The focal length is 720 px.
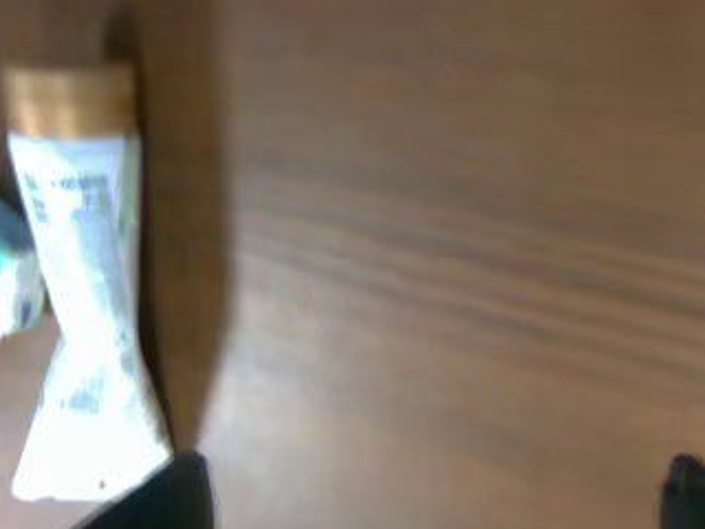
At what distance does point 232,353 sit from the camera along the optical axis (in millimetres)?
341

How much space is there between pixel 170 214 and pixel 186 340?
62 millimetres

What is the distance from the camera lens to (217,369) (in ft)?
1.147

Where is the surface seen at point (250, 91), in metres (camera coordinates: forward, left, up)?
(0.295, 0.041, 0.071)

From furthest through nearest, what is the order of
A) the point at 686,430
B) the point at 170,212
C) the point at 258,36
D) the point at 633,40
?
the point at 170,212, the point at 258,36, the point at 686,430, the point at 633,40

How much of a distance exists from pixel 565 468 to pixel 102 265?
203 millimetres

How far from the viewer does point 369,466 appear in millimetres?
316

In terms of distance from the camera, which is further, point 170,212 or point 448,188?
point 170,212

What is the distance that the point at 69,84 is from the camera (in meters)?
0.301

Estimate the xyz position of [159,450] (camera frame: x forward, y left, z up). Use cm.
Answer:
(34.6, 8.8, -8.6)

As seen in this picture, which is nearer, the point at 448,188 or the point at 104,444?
the point at 448,188

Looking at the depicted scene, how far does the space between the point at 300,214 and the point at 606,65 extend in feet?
0.448

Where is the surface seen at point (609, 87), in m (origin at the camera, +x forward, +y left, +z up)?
(0.218, -0.082, 0.057)

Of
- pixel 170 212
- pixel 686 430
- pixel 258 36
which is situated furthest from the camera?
pixel 170 212

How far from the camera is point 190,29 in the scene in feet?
0.989

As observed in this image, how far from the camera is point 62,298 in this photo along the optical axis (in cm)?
31.9

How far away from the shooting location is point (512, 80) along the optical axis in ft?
0.771

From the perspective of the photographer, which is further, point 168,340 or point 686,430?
point 168,340

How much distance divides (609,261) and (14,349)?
13.59 inches

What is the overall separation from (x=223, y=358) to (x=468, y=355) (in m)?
0.126

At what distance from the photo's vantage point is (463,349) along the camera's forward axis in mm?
274

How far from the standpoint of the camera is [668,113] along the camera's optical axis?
0.692 feet

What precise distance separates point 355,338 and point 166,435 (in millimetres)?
119
